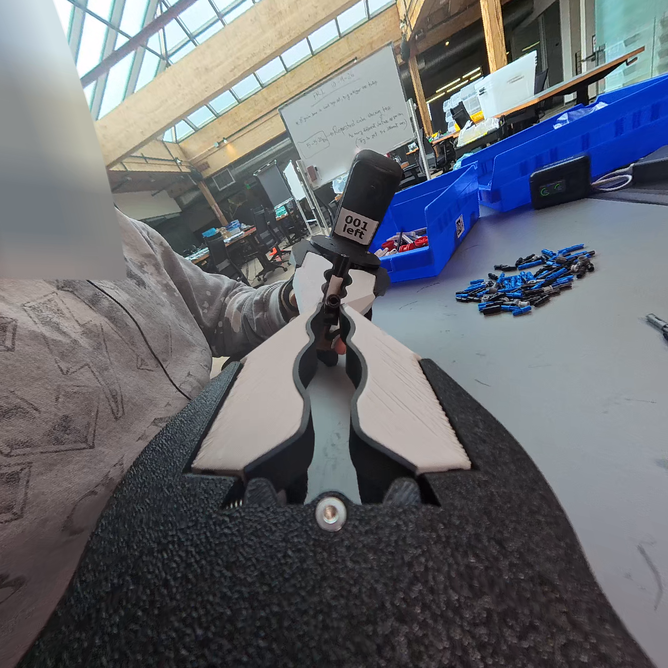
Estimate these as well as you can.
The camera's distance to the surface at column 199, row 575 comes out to 4.4 cm.
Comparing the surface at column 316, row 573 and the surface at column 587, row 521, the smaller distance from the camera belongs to the surface at column 316, row 573.
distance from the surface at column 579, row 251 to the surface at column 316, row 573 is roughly 41.7 cm
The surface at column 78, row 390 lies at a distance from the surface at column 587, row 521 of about 32.9 cm.
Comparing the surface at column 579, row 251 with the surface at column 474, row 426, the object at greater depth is the surface at column 579, row 251.
